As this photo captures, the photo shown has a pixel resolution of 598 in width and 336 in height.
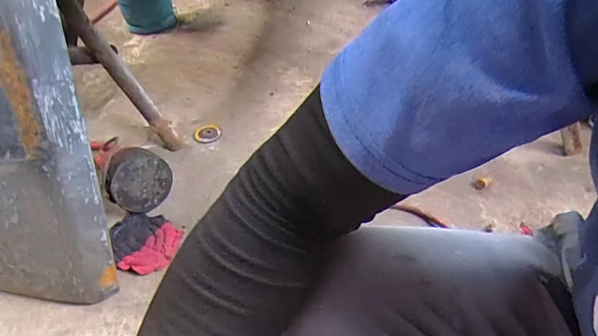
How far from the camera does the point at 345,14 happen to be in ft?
5.060

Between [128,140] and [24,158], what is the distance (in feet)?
1.577

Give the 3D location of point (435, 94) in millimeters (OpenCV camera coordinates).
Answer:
(58, -31, 184)

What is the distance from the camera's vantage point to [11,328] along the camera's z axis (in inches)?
29.14

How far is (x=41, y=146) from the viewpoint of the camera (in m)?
0.594

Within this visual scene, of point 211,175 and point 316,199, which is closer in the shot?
point 316,199

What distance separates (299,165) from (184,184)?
2.536ft

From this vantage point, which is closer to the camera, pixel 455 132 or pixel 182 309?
pixel 455 132

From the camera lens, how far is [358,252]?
28.6 cm

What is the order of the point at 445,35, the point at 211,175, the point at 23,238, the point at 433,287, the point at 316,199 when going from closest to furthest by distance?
1. the point at 445,35
2. the point at 316,199
3. the point at 433,287
4. the point at 23,238
5. the point at 211,175

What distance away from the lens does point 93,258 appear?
711 mm

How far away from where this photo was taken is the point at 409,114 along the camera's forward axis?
0.192 m

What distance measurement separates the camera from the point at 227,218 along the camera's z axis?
248 millimetres

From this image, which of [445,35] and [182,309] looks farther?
[182,309]

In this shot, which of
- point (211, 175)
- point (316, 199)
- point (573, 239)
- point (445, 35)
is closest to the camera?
point (445, 35)

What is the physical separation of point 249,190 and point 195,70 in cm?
104.3

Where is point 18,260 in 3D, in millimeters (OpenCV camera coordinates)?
(-470, 156, 724)

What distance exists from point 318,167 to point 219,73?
1.060m

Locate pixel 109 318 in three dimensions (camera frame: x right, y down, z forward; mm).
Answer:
(-330, 261, 751)

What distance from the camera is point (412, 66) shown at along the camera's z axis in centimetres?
18.7

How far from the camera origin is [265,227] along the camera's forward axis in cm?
24.3

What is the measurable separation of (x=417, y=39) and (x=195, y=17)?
1.287 metres

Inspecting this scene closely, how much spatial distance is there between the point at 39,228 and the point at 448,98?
2.257 ft
